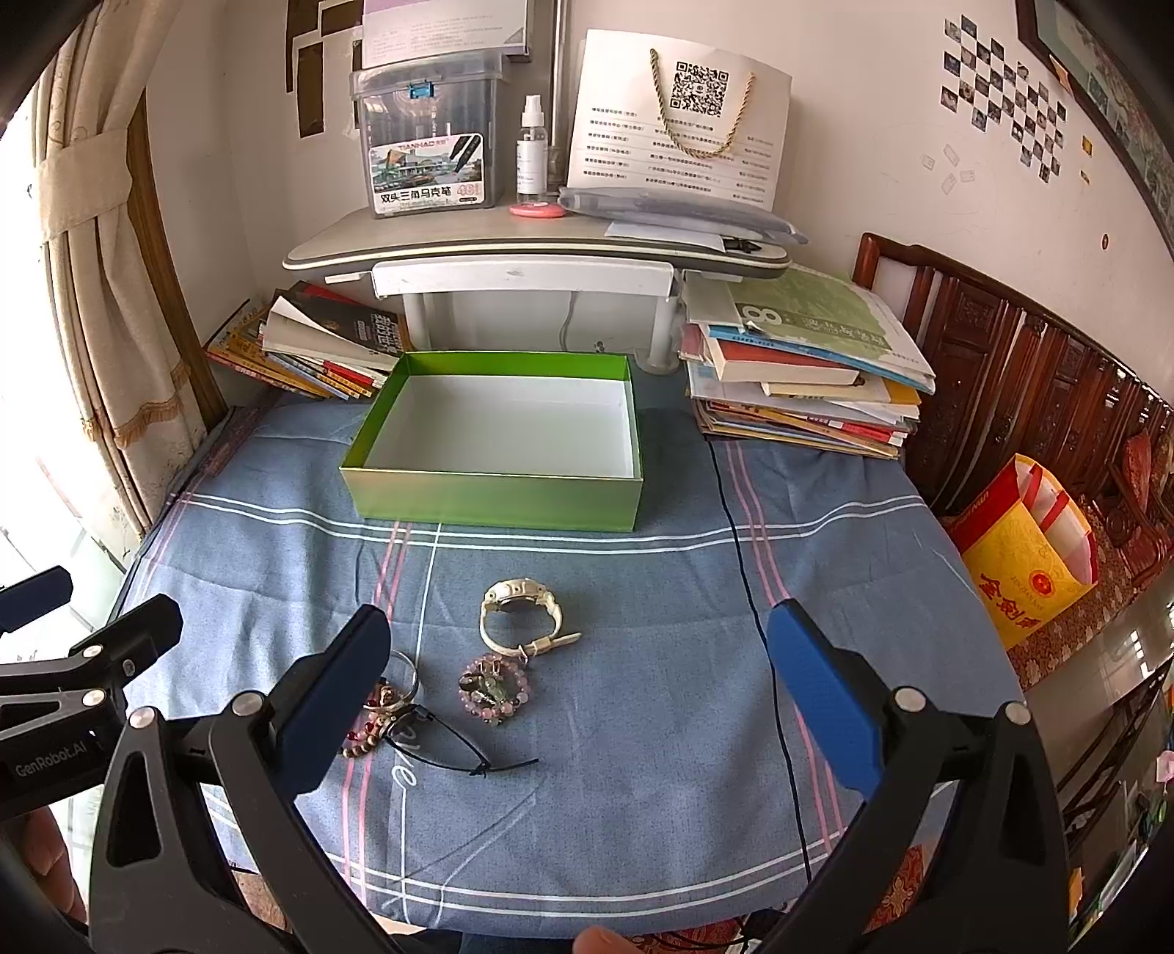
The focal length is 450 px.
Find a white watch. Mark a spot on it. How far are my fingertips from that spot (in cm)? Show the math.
Where the fingertips would meet: pixel (585, 601), depth ≈ 12.9 cm
White watch: pixel (511, 591), depth ≈ 33.7 cm
Ahead = object depth - fingertip depth = 33.7 - 12.9 = 20.8 cm
Right of the fingertips ≈ -5.5 cm
Down from the fingertips ≈ 5.1 cm
Total distance = √(ahead² + right² + down²) = √(20.8² + (-5.5)² + 5.1²) = 22.1 cm
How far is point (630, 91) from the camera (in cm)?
33.3
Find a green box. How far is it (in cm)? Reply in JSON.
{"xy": [483, 439], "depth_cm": 51.2}
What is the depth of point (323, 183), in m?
0.461
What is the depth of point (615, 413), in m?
0.552
